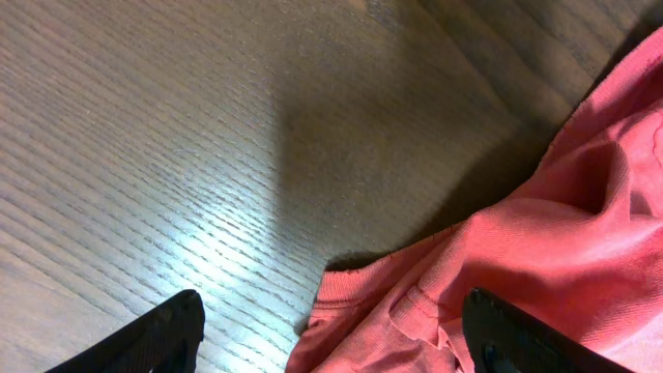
Q: Find: distance between gripper tips and the T-shirt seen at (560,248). I need it in millimetres. Digits only.
A: 102
